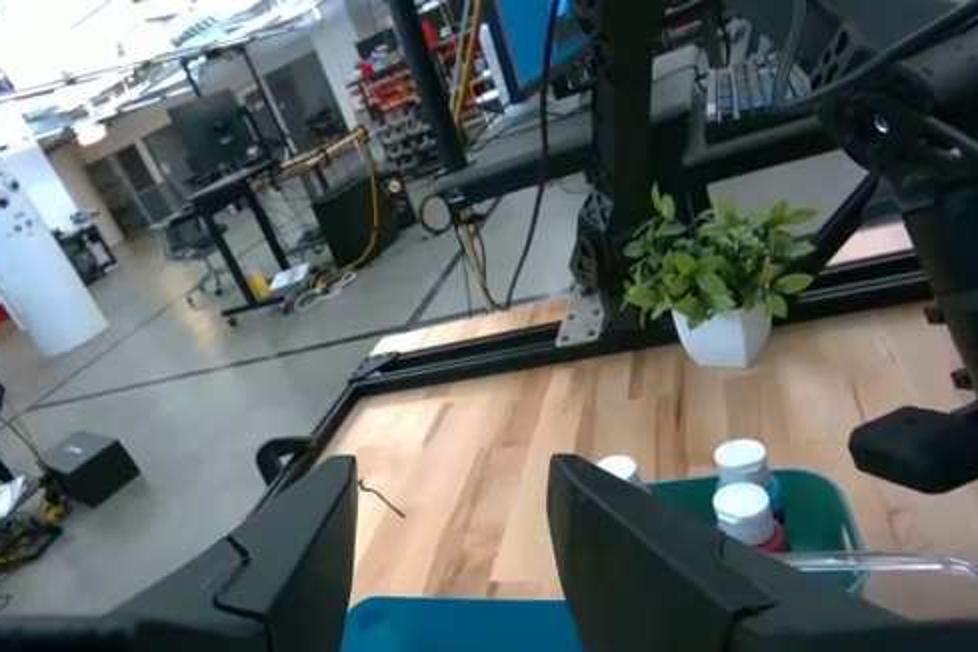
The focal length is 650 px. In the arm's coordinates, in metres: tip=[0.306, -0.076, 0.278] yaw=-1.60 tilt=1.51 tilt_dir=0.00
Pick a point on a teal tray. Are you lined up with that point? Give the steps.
Teal tray: at (449, 651)
Where the gripper would land if lowered straight down: below the image
Error right in the image ≈ -0.083 m
Error up in the image ≈ 0.224 m
Image right, in the arm's axes = (cos(yaw), sin(yaw)) = (cos(-1.60), sin(-1.60)) = (-0.029, -1.000)
Image up, in the arm's axes = (-sin(yaw), cos(yaw)) = (1.000, -0.029)
Move = error right × image right + error up × image up = -0.083 × (-0.029, -1.000) + 0.224 × (1.000, -0.029) = (0.226, 0.077) m
New position = tip + move = (0.306, -0.076) + (0.226, 0.077) = (0.532, 0.001) m
Length of the move = √(0.226² + 0.077²) = 0.239 m
Lined up (within 0.02 m)? 0.239 ≥ 0.02, so no
